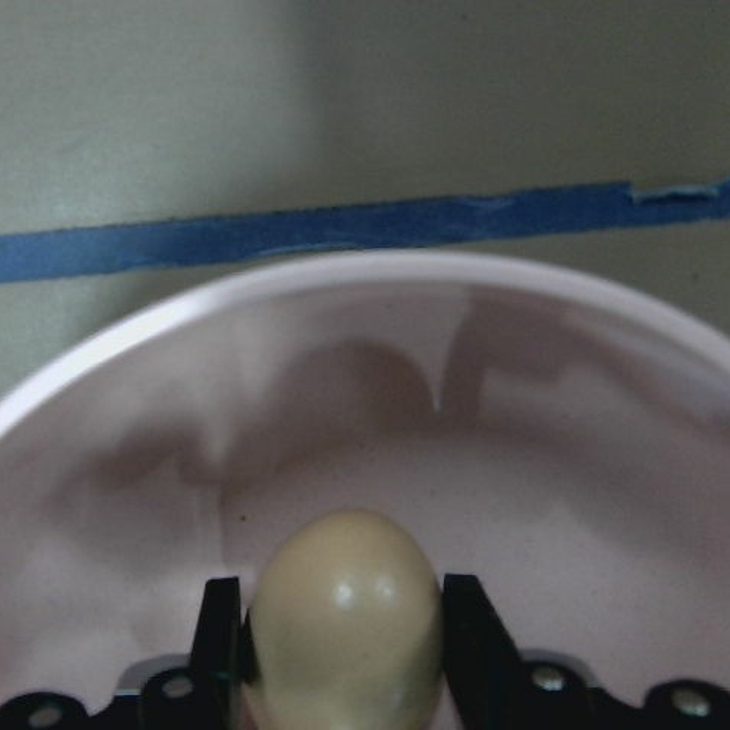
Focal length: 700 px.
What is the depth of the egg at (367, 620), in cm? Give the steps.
True size ≈ 3.8 cm
Opposite edges: (250, 620), (441, 620)
Apparent size = 441 − 250 = 191 px
Distance from the camera = focal length × true size ÷ apparent size = 700 × 3.8 ÷ 191 = 13.9 cm
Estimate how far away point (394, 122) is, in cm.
13.9
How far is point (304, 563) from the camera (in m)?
0.141
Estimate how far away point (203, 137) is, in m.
0.138
